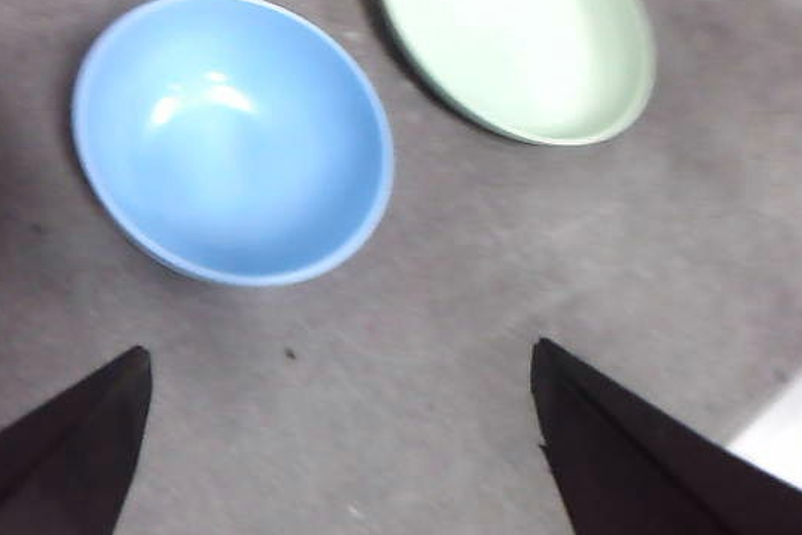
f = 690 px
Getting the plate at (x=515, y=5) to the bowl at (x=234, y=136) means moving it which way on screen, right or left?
Left
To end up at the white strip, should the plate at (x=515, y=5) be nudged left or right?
Right
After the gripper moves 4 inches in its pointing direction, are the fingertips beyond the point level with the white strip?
Nope
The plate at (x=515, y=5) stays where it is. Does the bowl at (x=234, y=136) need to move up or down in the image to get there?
Up
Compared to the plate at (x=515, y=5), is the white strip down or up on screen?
Down
